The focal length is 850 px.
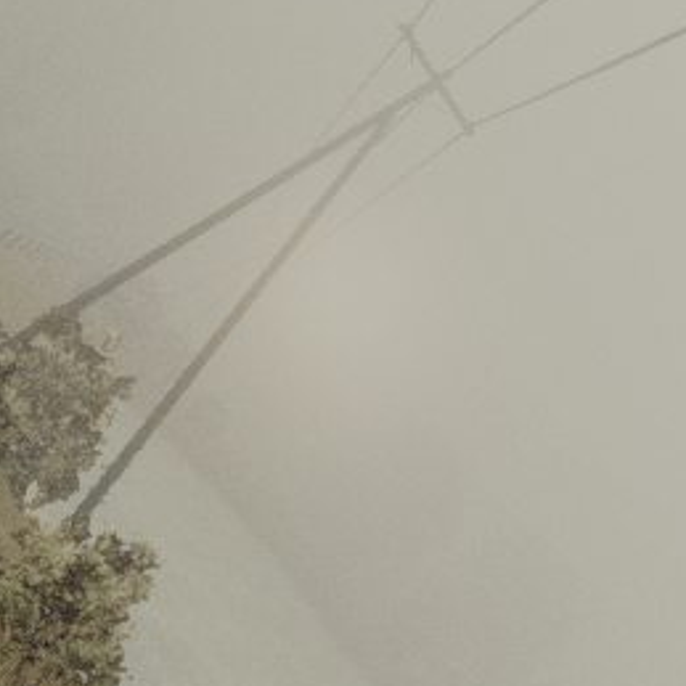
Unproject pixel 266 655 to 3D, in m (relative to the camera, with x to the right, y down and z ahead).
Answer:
(-2.33, 9.97, 28.18)

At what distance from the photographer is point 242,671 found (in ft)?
78.3

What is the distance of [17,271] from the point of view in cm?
3245

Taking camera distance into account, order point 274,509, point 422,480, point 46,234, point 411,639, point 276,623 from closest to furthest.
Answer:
point 276,623, point 46,234, point 411,639, point 274,509, point 422,480

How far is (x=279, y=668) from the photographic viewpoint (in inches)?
1126

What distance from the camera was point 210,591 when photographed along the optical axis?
2726 cm

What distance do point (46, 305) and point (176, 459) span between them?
34.3 feet

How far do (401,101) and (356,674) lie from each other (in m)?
33.4

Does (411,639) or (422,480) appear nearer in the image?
(411,639)

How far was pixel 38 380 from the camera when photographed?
50.0 feet

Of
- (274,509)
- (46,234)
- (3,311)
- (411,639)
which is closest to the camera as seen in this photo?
(3,311)

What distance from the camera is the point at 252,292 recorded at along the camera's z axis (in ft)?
60.6

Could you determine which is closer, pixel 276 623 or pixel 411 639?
pixel 276 623

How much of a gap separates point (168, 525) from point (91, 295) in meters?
12.4

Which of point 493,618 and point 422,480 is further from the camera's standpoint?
point 422,480
